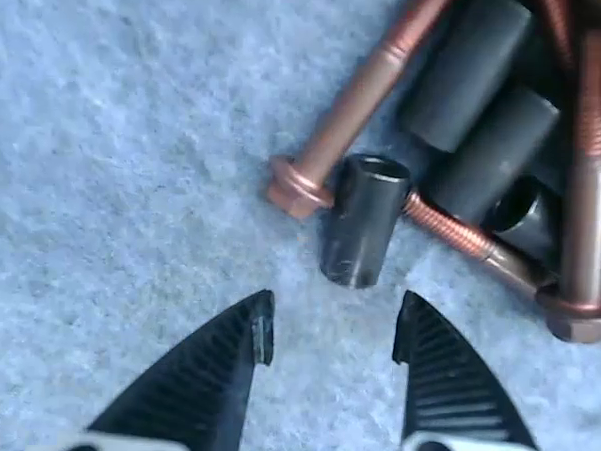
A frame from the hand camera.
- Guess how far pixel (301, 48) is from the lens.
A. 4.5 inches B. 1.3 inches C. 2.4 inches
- A
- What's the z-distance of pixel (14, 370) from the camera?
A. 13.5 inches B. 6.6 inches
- B
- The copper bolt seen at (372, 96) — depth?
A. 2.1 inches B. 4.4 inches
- B
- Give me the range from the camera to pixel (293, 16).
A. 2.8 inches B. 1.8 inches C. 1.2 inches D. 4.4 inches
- D
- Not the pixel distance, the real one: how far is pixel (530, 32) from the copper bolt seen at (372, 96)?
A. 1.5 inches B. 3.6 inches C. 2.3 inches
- A
